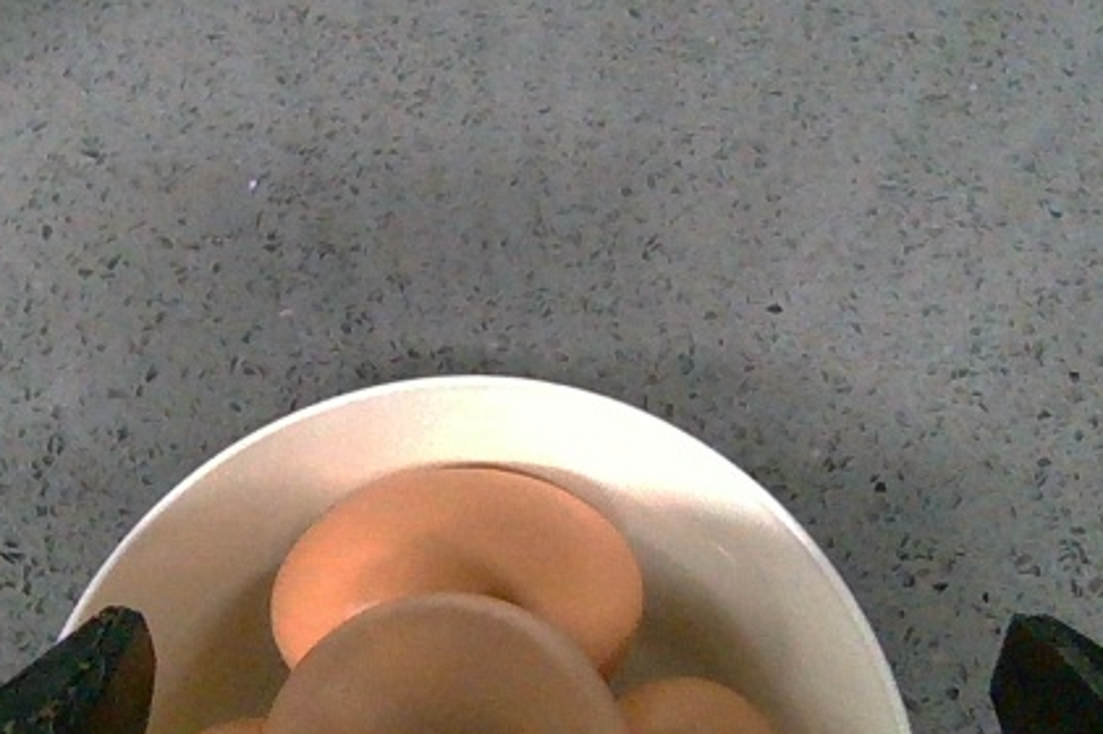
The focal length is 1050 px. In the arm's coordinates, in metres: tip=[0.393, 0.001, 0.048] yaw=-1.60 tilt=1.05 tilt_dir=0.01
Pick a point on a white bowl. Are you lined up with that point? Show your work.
White bowl: pixel (755, 612)
Where the gripper would land, going straight down: (548, 664)
Offset right in the picture ≈ 0.030 m
Offset up in the picture ≈ 0.020 m
Picture right, in the arm's axes = (cos(yaw), sin(yaw)) = (cos(-1.60), sin(-1.60)) = (-0.029, -1.000)
Picture up, in the arm's axes = (-sin(yaw), cos(yaw)) = (1.000, -0.029)
Move = offset right · picture right + offset up · picture up = 0.030 · (-0.029, -1.000) + 0.020 · (1.000, -0.029) = (0.019, -0.031) m
Target = tip + move = (0.393, 0.001) + (0.019, -0.031) = (0.412, -0.030) m
Length of the move = √(0.019² + (-0.031)²) = 0.036 m
Lined up (within 0.02 m)? 0.036 ≥ 0.02, so no
